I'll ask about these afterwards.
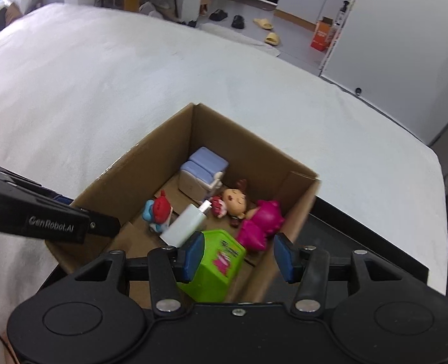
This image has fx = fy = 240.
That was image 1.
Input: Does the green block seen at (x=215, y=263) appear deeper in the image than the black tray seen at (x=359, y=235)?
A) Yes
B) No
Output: B
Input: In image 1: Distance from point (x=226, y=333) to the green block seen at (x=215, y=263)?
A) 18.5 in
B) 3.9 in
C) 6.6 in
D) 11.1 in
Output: C
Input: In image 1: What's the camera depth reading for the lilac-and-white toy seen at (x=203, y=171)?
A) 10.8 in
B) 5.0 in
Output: A
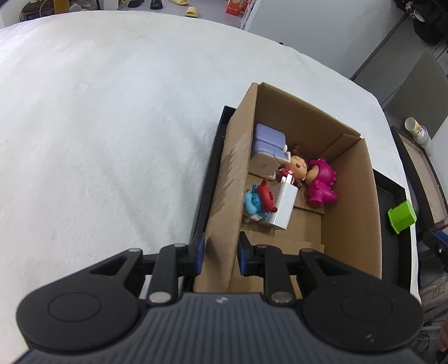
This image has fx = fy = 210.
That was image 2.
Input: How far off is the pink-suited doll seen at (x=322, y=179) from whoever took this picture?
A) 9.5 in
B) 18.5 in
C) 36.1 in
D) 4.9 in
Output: A
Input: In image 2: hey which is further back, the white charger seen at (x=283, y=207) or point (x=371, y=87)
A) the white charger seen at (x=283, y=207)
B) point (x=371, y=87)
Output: B
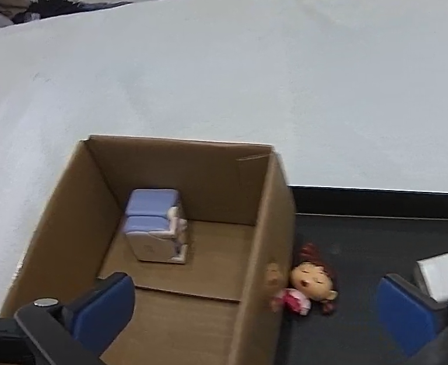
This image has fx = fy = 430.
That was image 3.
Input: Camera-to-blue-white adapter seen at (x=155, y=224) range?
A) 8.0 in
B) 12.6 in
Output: B
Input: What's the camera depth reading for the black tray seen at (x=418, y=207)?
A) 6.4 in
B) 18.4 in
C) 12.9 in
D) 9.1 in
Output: C
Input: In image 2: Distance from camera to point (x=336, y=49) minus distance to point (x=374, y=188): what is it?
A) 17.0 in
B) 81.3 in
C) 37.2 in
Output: C
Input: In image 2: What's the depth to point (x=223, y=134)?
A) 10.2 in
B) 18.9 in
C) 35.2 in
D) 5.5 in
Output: A
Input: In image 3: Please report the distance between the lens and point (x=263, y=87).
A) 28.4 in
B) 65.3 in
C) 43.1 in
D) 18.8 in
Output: D
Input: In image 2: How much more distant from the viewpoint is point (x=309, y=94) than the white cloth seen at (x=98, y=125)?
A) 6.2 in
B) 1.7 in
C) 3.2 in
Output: A
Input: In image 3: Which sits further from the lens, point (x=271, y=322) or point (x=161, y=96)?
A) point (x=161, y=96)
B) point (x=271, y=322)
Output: A
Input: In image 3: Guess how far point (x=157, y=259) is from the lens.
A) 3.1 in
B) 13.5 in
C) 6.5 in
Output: B
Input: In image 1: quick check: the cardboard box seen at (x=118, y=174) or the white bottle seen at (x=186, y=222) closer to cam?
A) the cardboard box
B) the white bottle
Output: A
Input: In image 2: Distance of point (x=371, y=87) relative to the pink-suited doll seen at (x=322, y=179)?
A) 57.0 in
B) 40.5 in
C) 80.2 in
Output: A
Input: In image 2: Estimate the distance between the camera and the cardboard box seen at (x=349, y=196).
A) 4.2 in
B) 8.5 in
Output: B
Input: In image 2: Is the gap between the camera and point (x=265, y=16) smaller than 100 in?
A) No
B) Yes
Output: B
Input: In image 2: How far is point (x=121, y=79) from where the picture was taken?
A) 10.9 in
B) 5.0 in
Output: A
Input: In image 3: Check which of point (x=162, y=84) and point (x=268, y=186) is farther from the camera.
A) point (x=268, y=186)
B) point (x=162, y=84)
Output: B
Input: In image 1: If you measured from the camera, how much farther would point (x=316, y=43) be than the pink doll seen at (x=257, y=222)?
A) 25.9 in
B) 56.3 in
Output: B
